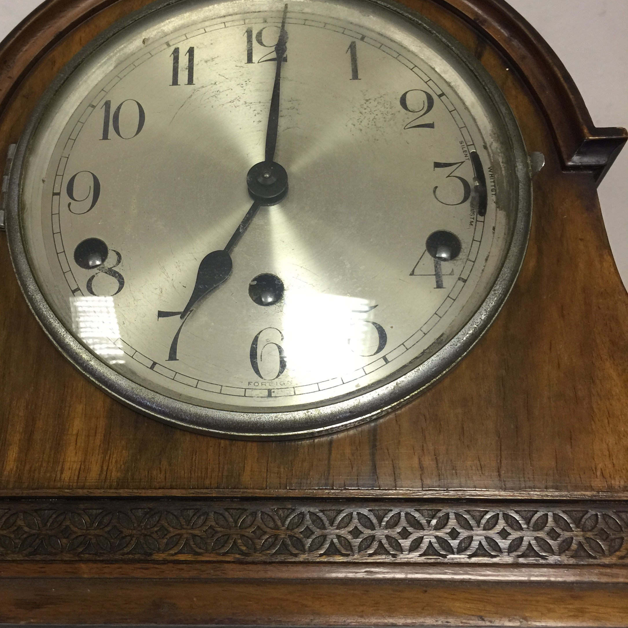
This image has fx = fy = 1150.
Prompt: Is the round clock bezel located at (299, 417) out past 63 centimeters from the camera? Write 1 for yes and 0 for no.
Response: 0

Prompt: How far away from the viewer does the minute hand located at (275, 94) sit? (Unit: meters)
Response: Depth: 0.389 meters.

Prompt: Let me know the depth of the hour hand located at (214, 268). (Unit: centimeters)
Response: I'd say 36.4 centimeters.

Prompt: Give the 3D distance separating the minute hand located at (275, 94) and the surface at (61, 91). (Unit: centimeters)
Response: Looks like 7.2 centimeters.

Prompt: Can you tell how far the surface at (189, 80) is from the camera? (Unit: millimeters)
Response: It's roughly 392 millimeters from the lens.

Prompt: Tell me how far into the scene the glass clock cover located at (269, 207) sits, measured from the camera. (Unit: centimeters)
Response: Roughly 37.4 centimeters from the viewpoint.

